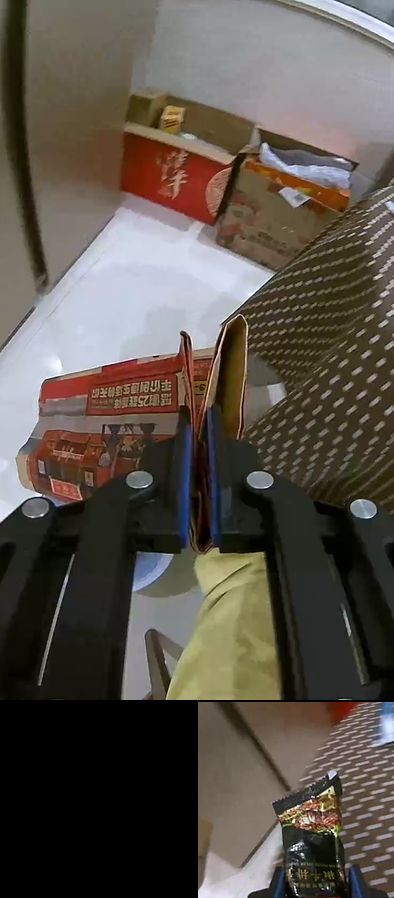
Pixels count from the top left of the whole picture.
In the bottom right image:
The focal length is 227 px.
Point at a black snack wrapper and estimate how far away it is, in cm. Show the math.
Pixel: (311, 842)
Edge pixels: (283, 849), (342, 845)
Apparent size = √((342 − 283)² + (849 − 845)²) = 59 px
Actual size ≈ 3.2 cm
Distance from the camera = focal length × actual size / apparent size = 227 × 3.2 / 59 = 12.3 cm
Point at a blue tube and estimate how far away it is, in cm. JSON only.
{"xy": [387, 720], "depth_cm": 20.5}
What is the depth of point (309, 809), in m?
0.13
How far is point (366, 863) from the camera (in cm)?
14.7
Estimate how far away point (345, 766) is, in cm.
20.2
